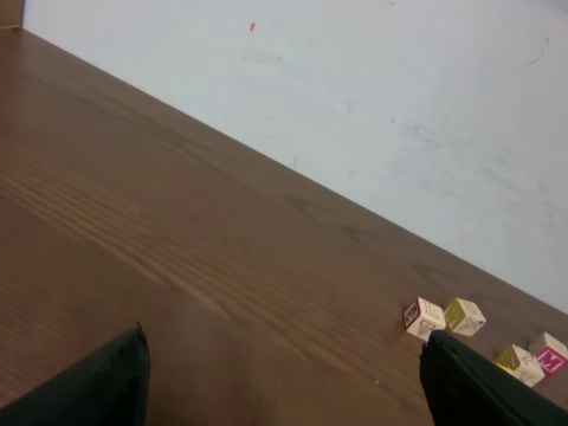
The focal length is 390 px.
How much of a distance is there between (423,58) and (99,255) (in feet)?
1.52

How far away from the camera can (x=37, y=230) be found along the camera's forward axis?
0.31 metres

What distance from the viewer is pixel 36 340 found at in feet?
0.79

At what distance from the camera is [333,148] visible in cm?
59.7

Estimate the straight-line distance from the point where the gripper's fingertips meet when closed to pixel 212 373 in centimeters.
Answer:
20.1

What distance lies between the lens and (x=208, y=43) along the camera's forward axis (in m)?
0.57

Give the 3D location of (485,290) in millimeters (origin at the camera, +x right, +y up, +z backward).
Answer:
(303, -116, -570)

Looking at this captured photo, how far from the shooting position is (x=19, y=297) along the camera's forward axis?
257mm

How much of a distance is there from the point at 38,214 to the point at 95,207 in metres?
0.05

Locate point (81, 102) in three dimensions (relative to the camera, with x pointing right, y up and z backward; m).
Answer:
(-0.269, 0.147, -0.510)

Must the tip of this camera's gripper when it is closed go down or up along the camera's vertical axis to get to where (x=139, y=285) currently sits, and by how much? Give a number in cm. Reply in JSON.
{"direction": "down", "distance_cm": 2.4}

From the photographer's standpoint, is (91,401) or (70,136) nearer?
(91,401)

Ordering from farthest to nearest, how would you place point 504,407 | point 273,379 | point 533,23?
point 533,23 → point 273,379 → point 504,407

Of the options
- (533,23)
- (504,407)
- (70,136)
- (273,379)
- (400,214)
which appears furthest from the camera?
(400,214)

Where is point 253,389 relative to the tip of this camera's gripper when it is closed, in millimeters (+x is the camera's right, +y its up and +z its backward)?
(-21, -94, -181)

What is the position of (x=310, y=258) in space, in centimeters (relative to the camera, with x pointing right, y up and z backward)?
(3.1, -5.2, -44.3)

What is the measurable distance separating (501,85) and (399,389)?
1.363 feet

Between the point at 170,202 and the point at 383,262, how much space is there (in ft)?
0.92

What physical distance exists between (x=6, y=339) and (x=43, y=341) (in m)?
0.02

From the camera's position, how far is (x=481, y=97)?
0.52 metres

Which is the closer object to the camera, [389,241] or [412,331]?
[412,331]

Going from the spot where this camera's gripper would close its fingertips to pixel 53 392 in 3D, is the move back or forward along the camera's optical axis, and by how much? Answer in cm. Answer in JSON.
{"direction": "back", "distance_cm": 3.3}

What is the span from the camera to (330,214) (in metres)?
0.56

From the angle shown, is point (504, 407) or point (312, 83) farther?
point (312, 83)

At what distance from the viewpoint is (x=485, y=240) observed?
0.61 metres

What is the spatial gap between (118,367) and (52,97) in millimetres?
514

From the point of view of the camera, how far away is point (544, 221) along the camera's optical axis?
0.57 m
